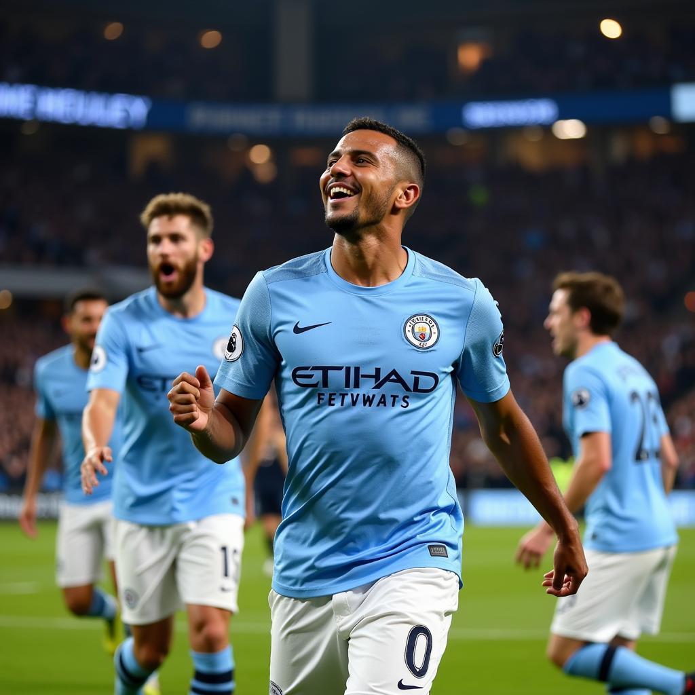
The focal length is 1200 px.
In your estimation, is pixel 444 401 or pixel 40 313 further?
pixel 40 313

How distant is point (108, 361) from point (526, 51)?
1454 inches

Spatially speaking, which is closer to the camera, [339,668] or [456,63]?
[339,668]

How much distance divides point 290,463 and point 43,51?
1490 inches

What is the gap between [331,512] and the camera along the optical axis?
3.97 metres

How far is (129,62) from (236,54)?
436cm

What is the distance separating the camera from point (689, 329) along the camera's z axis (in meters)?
32.2

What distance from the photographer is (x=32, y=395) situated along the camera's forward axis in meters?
30.8

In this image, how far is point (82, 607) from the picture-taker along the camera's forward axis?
871 centimetres

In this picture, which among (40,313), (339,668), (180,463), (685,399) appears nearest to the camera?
(339,668)

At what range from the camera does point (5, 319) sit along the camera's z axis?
119 ft

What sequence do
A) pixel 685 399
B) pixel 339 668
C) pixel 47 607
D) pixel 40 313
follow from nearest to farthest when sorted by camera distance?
pixel 339 668 < pixel 47 607 < pixel 685 399 < pixel 40 313

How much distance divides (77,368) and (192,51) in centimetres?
3534

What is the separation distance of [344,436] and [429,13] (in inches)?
1592

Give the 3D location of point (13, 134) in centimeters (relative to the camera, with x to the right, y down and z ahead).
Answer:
(-1099, -701, 3953)

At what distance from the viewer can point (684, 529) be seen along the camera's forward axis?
23.2 metres

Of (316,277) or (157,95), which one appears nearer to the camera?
(316,277)

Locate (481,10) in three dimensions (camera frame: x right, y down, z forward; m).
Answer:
(4.66, -11.71, 41.69)

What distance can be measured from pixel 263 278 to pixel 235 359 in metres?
0.30

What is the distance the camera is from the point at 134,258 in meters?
36.8

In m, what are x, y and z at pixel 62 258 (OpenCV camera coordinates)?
(-8.40, -2.63, 35.31)

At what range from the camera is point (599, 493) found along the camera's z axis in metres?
6.36

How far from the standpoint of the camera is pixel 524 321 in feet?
112
